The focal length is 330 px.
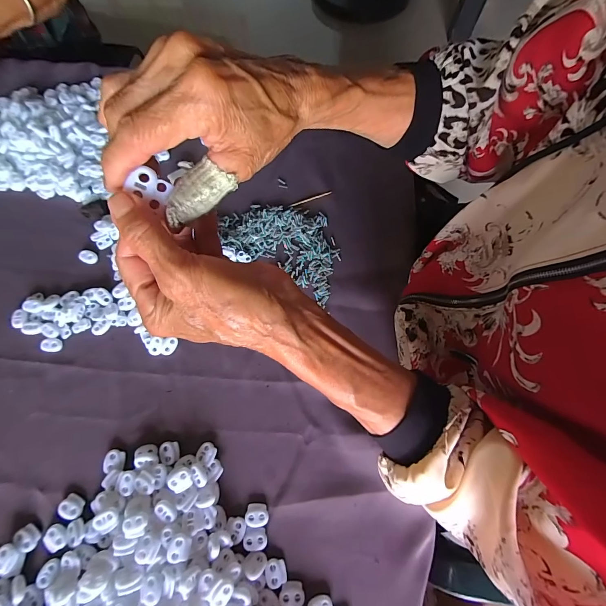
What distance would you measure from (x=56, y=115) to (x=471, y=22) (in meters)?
1.456

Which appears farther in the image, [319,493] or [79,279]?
[79,279]

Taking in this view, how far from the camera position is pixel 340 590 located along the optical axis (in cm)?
29.7

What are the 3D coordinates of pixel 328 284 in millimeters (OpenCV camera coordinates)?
(32, -23, 399)

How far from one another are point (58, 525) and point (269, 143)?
385mm

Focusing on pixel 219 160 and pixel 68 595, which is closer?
pixel 219 160

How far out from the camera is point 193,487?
0.313 metres

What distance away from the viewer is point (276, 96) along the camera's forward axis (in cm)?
17.4

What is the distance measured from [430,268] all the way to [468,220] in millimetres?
59

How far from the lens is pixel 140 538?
0.287 m

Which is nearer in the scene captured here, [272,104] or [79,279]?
[272,104]

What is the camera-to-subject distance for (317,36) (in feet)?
5.846

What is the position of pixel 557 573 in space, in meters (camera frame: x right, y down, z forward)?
(0.139, 0.148, 0.178)

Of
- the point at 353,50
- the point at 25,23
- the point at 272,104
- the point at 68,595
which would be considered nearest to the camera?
the point at 272,104

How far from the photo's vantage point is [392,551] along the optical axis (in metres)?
0.308

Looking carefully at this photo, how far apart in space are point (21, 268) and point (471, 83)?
51.9 centimetres

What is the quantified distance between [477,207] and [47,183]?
0.521 meters

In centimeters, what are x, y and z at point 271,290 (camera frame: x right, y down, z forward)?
(-1.8, -0.7, 18.4)

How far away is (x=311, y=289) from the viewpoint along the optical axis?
396 millimetres

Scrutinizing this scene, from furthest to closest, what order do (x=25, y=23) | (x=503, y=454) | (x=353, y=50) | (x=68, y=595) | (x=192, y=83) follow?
(x=353, y=50), (x=25, y=23), (x=68, y=595), (x=503, y=454), (x=192, y=83)

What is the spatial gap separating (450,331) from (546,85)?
8.13 inches

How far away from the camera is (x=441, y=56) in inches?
10.49

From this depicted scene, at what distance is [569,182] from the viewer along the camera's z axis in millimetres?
239
